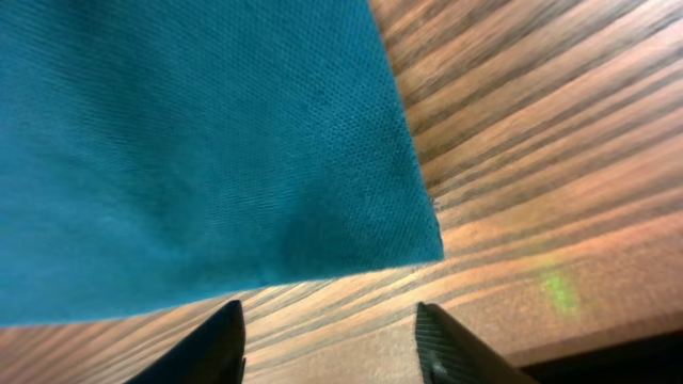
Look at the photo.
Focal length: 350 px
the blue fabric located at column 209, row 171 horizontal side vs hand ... left
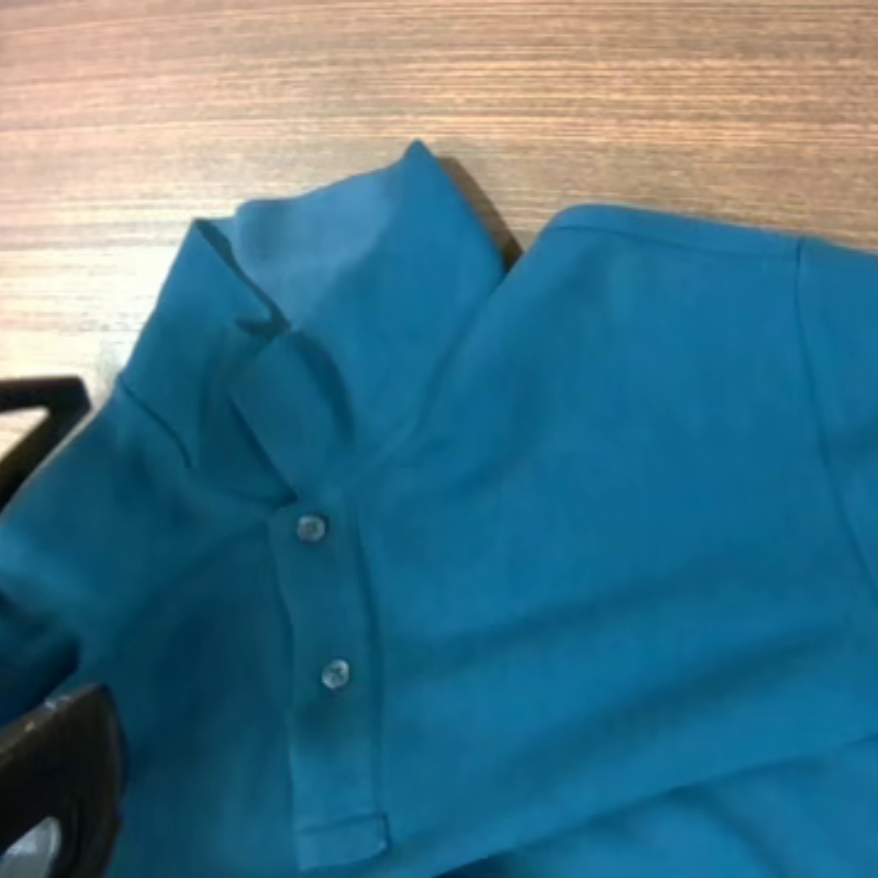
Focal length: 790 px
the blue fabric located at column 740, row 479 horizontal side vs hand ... right
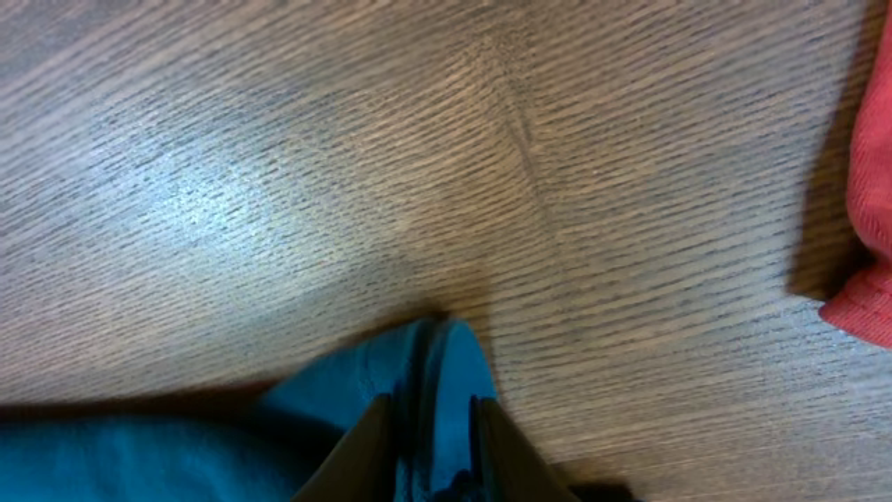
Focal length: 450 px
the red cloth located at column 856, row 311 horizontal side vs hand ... right
